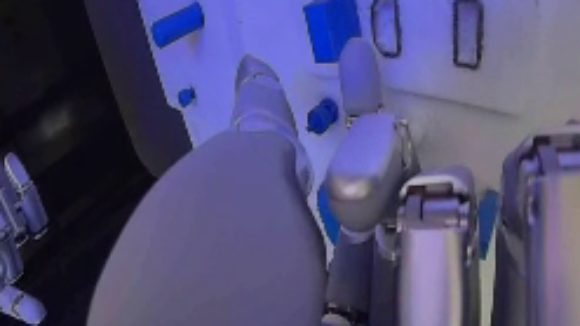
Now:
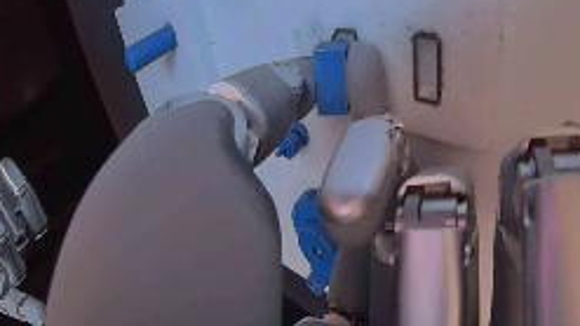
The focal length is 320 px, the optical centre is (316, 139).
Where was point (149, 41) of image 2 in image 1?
[173, 19]
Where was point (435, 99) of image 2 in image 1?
[474, 63]
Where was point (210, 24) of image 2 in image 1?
[239, 2]
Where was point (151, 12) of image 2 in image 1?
out of view
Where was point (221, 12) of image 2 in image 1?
out of view
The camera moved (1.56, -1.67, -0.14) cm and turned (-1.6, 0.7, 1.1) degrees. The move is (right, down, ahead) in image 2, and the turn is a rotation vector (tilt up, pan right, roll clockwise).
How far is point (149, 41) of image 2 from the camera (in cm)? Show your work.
Match in image 1: (173, 19)
Lens distortion: too large to triangulate
Depth by eye ≈ 20.2 cm
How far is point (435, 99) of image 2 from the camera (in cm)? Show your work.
Match in image 1: (474, 63)
Lens distortion: too large to triangulate
Depth by eye ≈ 12.2 cm
